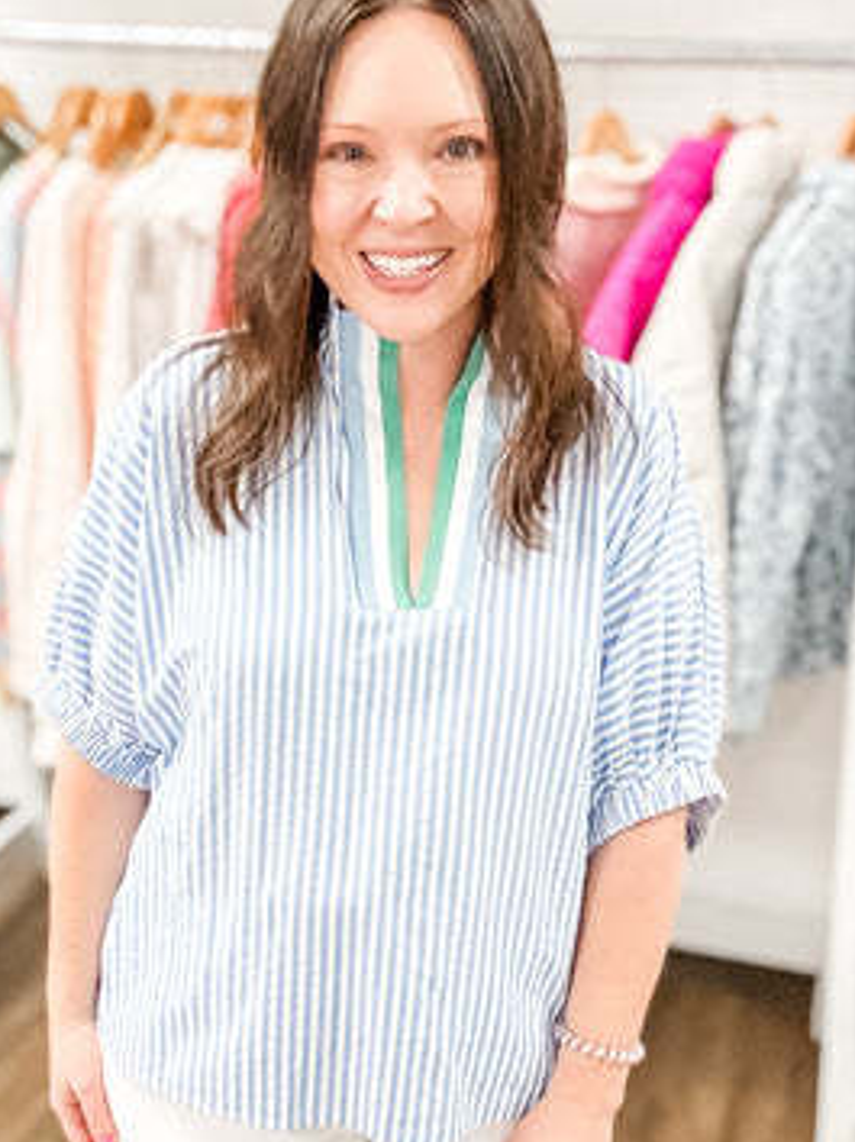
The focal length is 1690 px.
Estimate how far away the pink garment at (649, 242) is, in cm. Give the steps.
Opposite edges: (723, 123), (608, 357)
Real span ≈ 27.5 cm
Span in pixels = √((723 − 608)² + (357 − 123)²) = 261 px
Distance = focal length × real span / span in pixels = 1690 × 27.5 / 261 = 178.1 cm
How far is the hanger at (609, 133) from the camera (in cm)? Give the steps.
Opposite edges: (578, 151), (639, 151)
Real span ≈ 7.0 cm
Span in pixels = 639 − 578 = 61 px
Distance = focal length × real span / span in pixels = 1690 × 7.0 / 61 = 193.9 cm
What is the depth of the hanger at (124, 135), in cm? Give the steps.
Opposite edges: (112, 91), (112, 171)
Real span ≈ 9.8 cm
Span in pixels = 171 − 91 = 80 px
Distance = focal length × real span / span in pixels = 1690 × 9.8 / 80 = 207.0 cm
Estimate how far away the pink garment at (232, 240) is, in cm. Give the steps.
Opposite edges: (248, 166), (213, 334)
Real span ≈ 18.8 cm
Span in pixels = √((248 − 213)² + (334 − 166)²) = 172 px
Distance = focal length × real span / span in pixels = 1690 × 18.8 / 172 = 184.7 cm
